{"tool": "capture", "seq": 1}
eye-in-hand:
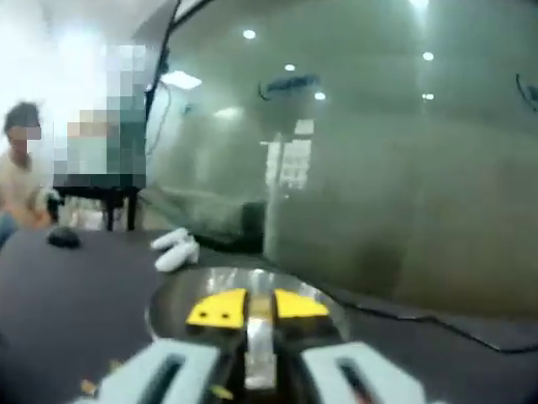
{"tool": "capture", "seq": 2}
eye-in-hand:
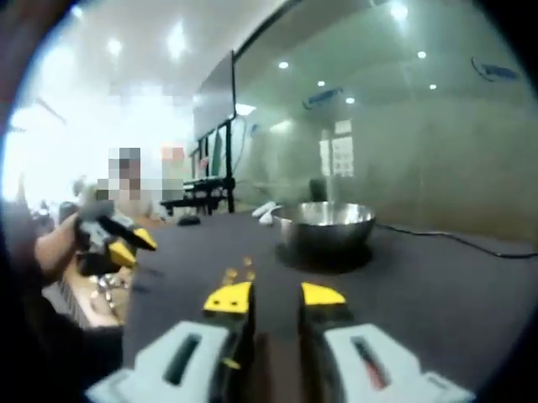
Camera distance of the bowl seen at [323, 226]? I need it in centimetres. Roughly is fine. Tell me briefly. Maybe 23 cm.
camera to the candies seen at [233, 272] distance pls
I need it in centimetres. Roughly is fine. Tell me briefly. Somewhere near 28 cm.
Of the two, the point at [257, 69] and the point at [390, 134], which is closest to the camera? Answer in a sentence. That's the point at [390, 134].
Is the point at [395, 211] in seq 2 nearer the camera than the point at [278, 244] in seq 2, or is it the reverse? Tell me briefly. Closer: the point at [278, 244] in seq 2
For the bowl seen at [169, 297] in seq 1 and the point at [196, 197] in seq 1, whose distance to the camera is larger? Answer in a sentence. The point at [196, 197] in seq 1 is more distant.
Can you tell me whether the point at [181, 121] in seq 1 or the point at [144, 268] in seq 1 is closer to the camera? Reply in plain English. The point at [144, 268] in seq 1, by the look of it.
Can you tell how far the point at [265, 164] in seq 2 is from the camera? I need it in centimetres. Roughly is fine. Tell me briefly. Around 115 cm.
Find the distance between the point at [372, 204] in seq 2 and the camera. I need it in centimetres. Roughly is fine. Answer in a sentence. It's 60 cm away.
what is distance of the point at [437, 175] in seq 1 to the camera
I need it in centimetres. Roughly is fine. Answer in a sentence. It's about 35 cm away.
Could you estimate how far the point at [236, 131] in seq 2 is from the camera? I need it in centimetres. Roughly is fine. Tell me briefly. Close to 146 cm.
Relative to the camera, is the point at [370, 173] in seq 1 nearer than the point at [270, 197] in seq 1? Yes.
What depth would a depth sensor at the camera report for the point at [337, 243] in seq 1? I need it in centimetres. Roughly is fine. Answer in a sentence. The point at [337, 243] in seq 1 sits about 52 cm away.
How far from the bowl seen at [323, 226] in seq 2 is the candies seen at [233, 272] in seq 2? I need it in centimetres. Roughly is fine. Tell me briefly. About 17 cm, straight-line.
